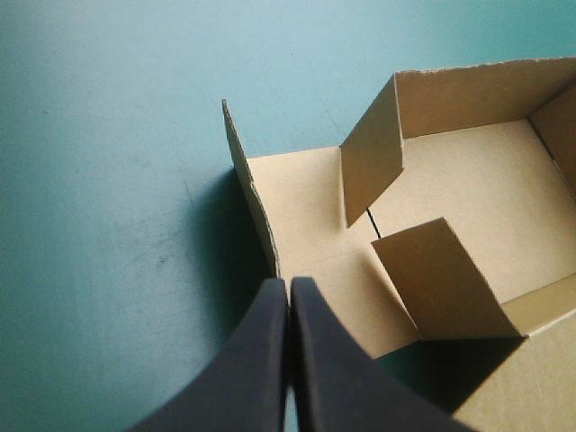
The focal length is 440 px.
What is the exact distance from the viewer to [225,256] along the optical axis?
326mm

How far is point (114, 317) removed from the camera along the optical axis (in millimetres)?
283

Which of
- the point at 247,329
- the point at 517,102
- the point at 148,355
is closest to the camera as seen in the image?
the point at 247,329

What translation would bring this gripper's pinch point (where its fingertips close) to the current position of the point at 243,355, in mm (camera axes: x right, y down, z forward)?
(-9, -3, -40)

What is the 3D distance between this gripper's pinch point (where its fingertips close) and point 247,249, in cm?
21.7

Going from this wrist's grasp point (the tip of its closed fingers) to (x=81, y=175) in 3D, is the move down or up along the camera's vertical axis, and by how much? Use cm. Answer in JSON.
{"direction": "up", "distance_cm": 4.4}

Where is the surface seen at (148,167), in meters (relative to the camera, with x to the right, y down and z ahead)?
(-0.101, -0.019, 0.333)

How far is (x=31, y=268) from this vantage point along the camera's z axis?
277 mm

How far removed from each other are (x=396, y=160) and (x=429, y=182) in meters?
0.116

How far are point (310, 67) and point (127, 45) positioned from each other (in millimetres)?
169

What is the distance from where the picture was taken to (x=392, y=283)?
32.0 centimetres

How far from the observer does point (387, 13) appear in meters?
0.519

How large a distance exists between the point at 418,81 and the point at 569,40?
1.634ft

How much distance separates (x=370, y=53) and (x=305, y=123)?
5.32 inches

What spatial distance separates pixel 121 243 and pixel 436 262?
20.6cm

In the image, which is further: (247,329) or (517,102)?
(517,102)

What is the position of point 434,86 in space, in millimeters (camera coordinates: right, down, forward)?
(104, -74, 309)

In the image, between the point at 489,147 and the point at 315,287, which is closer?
the point at 315,287

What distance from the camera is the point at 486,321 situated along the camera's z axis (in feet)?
0.851

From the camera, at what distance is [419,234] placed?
275 millimetres

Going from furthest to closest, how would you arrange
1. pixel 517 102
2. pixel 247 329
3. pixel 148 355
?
pixel 517 102, pixel 148 355, pixel 247 329

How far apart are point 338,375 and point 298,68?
0.389 m

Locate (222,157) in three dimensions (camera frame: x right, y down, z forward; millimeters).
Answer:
(-50, -29, 360)

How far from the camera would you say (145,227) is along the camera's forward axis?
0.314 metres

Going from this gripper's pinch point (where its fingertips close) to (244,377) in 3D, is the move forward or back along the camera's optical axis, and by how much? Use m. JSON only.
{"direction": "back", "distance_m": 0.047}

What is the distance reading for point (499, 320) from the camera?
0.251 metres

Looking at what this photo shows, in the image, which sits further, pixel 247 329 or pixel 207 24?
pixel 207 24
